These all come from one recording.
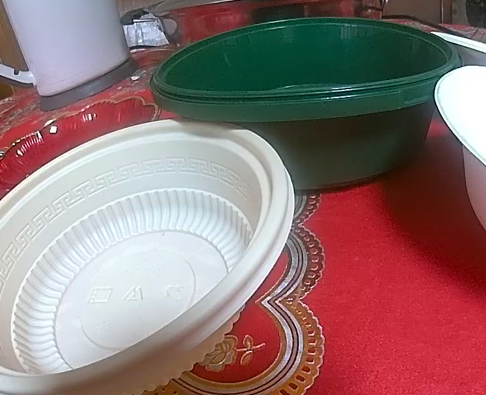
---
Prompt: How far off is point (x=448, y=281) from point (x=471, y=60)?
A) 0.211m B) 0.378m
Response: A

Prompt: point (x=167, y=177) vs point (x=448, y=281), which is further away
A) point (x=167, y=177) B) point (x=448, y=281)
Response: A

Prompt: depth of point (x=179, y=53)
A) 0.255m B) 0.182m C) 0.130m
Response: A

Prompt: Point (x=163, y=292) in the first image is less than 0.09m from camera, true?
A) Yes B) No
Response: B

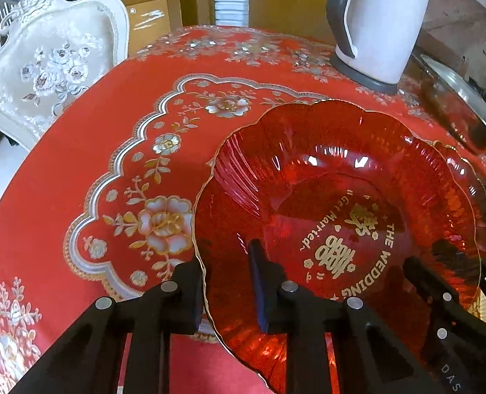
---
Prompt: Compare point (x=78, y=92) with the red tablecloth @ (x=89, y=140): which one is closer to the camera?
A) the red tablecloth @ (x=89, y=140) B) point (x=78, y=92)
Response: A

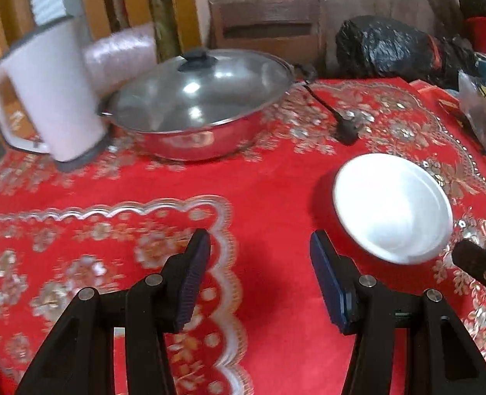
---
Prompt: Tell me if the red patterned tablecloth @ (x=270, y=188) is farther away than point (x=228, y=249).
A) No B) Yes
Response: B

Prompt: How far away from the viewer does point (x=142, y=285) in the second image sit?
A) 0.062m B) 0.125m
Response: B

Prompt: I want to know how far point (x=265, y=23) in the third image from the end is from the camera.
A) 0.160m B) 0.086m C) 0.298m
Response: C

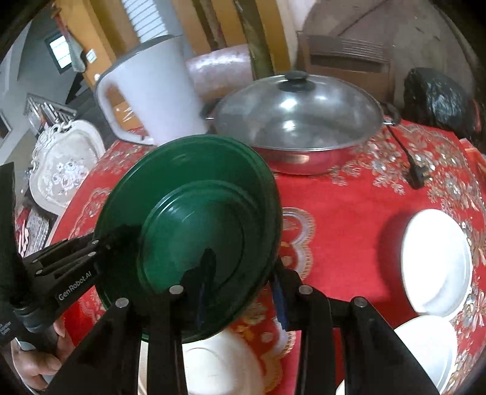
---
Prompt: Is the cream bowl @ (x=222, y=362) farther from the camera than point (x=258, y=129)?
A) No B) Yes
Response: A

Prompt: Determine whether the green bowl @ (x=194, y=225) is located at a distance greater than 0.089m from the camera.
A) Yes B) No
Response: A

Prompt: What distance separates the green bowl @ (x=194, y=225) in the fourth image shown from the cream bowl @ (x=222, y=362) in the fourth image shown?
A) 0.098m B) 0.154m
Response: B

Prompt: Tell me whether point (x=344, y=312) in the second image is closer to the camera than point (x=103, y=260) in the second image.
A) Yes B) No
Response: A

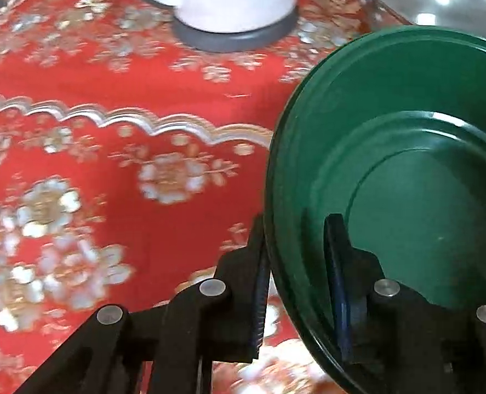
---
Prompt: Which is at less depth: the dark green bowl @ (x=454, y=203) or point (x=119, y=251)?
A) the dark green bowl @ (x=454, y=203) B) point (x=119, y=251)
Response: A

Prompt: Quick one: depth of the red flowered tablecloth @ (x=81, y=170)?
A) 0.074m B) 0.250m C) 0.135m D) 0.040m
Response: B

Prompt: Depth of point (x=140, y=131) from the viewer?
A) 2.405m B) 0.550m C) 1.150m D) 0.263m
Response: D

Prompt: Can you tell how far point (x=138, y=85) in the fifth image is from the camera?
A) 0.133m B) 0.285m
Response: B

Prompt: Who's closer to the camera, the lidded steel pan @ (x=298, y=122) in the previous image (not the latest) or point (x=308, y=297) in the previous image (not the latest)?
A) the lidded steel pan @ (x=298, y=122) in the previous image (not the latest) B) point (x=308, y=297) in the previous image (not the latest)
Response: B

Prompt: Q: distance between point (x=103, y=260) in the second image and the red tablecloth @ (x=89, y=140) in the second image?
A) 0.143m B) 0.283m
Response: A

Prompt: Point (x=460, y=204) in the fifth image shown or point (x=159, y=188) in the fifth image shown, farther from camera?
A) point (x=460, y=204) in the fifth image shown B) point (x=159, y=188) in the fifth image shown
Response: B

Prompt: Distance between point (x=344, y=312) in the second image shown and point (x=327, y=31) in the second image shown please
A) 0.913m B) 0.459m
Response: A

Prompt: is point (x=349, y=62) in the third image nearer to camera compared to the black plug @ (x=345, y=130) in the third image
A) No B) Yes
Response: A

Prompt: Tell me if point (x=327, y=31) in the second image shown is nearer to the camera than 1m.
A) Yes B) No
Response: A

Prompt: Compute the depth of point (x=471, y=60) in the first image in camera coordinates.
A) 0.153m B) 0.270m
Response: B

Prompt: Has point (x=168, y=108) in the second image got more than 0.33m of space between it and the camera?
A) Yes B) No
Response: B

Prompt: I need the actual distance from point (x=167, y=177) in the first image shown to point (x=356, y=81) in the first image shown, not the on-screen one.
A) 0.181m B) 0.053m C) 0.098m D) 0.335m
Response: A

